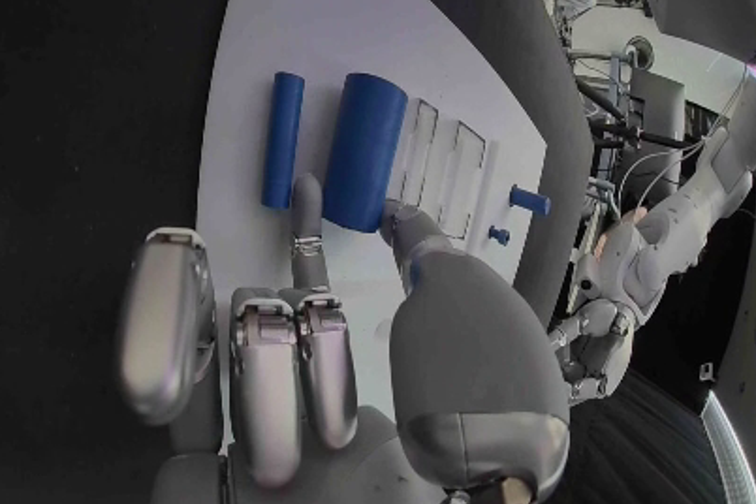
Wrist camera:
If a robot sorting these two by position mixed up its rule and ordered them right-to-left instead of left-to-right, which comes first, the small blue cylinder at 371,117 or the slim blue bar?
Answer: the slim blue bar
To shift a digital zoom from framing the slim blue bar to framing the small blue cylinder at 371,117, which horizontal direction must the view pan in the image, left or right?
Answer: left
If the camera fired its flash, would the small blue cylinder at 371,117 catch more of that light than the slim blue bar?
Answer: yes
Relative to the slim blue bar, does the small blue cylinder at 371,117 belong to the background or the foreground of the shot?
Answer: the foreground
